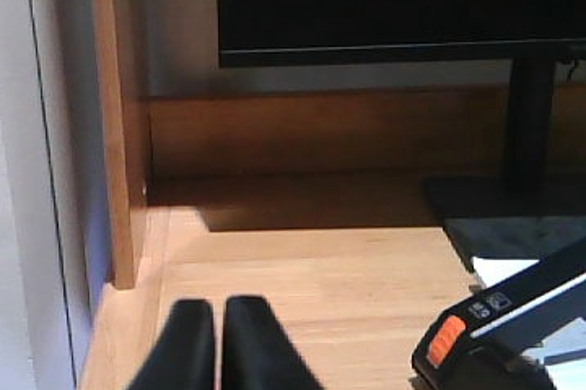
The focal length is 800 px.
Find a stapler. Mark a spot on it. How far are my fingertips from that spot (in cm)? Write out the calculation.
Where the fingertips would meet: pixel (219, 356), depth ≈ 12.0 cm
Stapler: pixel (484, 356), depth ≈ 44.7 cm
Forward = object depth − fingertip depth = 44.7 − 12.0 = 32.7 cm
Right of the fingertips ≈ 14.8 cm
Down from the fingertips ≈ 8.1 cm
Total distance = √(forward² + right² + down²) = √(32.7² + 14.8² + 8.1²) = 36.8 cm
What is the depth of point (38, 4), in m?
0.640
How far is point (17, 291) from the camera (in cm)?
58.7
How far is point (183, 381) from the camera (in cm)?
8.9
